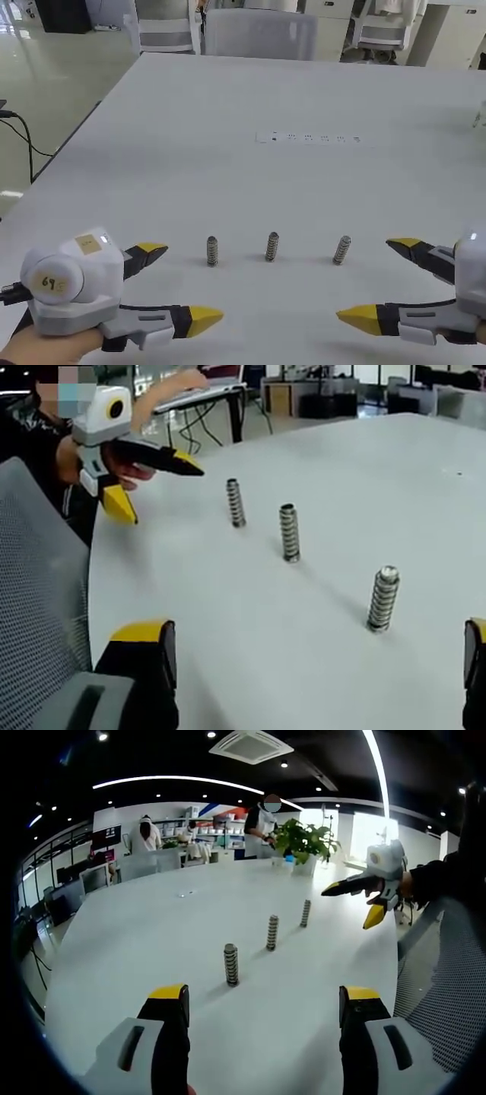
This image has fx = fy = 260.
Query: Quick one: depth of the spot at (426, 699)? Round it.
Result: Approximately 12 centimetres.
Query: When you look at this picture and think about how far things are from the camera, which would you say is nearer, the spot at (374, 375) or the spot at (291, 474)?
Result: The spot at (291, 474).
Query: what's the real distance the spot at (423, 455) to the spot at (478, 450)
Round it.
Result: Approximately 25 centimetres.
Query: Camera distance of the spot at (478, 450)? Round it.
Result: Approximately 51 centimetres.
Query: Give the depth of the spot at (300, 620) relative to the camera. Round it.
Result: Approximately 21 centimetres.
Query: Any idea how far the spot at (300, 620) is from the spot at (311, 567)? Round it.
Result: Approximately 7 centimetres.
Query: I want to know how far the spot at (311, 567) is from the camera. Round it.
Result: Approximately 26 centimetres.
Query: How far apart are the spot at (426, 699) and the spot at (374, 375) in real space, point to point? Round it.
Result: Approximately 618 centimetres.
